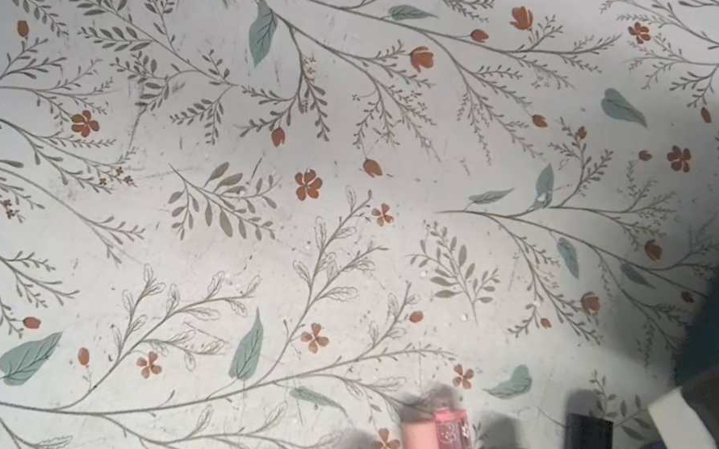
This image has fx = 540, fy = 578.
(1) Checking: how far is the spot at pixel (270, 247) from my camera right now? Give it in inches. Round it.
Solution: 12 inches from the camera.
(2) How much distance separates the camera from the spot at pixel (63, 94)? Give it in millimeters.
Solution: Depth: 278 millimeters.
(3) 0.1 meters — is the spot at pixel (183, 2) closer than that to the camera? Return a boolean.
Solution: False
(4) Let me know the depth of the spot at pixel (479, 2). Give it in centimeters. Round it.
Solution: That's 36 centimeters.
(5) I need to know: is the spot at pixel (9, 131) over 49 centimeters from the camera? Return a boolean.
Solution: False
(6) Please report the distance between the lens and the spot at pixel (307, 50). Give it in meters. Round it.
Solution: 0.32 meters from the camera.
